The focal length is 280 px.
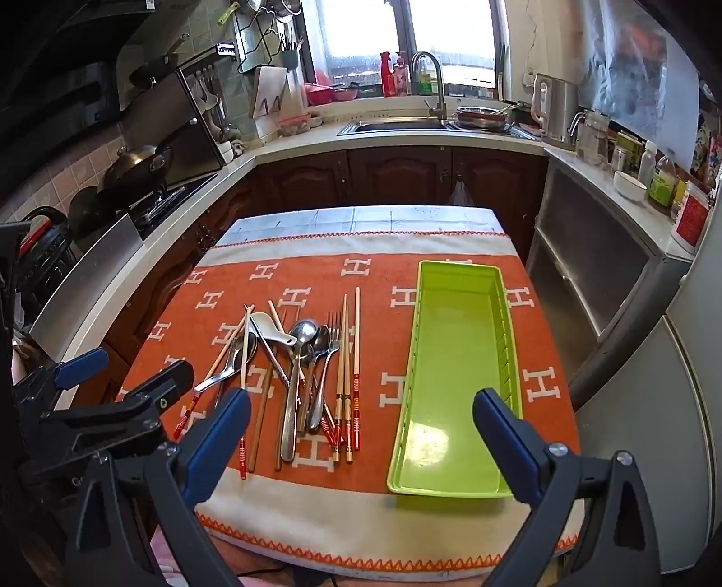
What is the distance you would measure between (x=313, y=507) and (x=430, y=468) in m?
0.122

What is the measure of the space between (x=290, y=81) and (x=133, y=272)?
1.186m

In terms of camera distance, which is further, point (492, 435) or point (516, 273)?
point (516, 273)

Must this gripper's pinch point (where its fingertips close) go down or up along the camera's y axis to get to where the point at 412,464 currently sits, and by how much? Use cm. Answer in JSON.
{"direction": "down", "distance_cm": 11.5}

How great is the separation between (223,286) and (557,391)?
560 mm

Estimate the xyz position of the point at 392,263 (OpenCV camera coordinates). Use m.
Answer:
(0.051, -0.080, 0.459)

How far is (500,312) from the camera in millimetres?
324

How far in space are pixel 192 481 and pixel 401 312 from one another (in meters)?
0.341

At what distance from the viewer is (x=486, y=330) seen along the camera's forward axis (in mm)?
340

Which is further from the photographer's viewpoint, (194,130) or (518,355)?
(194,130)

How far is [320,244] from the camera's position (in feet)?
1.726

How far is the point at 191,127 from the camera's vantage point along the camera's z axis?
464 millimetres

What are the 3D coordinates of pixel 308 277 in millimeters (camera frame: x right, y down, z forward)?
(-90, -58, 459)

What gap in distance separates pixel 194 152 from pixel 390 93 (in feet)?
3.213

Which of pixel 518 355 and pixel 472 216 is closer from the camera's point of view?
pixel 518 355

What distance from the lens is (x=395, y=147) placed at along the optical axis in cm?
82.1

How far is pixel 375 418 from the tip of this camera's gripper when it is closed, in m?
0.171

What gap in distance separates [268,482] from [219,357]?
0.192 meters

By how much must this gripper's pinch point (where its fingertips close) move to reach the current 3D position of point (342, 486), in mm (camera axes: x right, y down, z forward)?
(-20, 135, 103)

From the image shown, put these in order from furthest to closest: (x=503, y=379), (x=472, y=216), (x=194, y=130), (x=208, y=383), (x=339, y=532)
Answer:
(x=194, y=130)
(x=472, y=216)
(x=208, y=383)
(x=503, y=379)
(x=339, y=532)

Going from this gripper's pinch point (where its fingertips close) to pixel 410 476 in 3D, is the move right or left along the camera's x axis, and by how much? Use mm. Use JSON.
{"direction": "right", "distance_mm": 46}

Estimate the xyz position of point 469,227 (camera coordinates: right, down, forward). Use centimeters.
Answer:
(22.4, -17.2, 52.3)

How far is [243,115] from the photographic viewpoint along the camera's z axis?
34.22 inches

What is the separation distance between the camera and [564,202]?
670 millimetres

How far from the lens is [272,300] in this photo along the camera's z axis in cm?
42.9

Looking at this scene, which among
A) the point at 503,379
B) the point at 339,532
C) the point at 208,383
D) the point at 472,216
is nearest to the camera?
the point at 339,532

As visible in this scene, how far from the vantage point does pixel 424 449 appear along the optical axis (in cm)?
25.0
